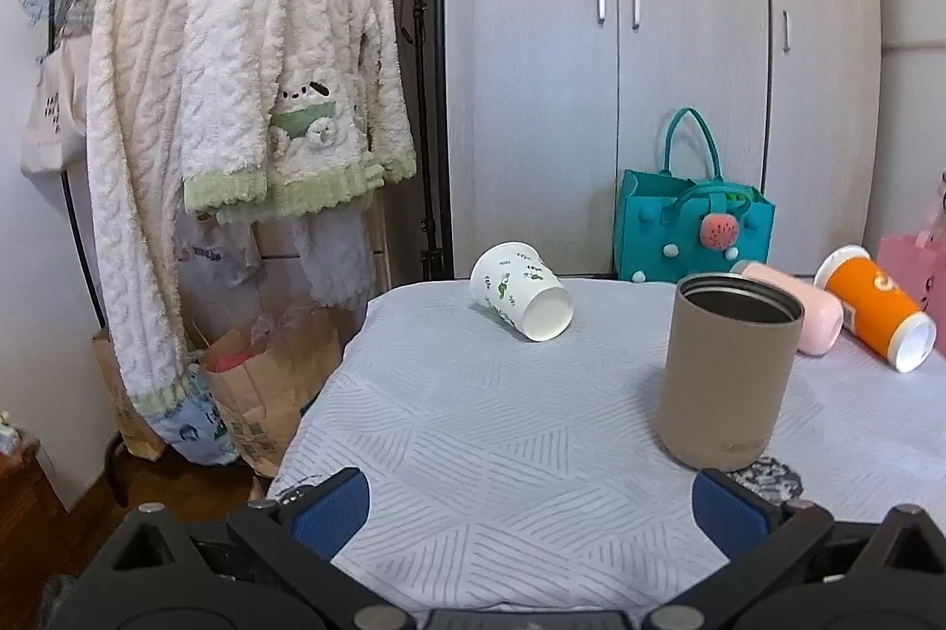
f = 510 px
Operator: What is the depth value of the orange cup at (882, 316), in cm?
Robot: Roughly 39.8 centimetres from the viewpoint.
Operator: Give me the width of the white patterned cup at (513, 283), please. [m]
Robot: I'd estimate 0.060 metres.
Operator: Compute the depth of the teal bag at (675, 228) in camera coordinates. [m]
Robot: 0.856 metres, roughly.
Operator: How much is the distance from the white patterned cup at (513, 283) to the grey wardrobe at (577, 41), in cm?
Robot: About 72.3 centimetres apart.
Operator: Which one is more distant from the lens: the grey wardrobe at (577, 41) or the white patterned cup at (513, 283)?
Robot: That would be the grey wardrobe.
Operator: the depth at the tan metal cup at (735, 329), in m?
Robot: Its depth is about 0.239 metres.
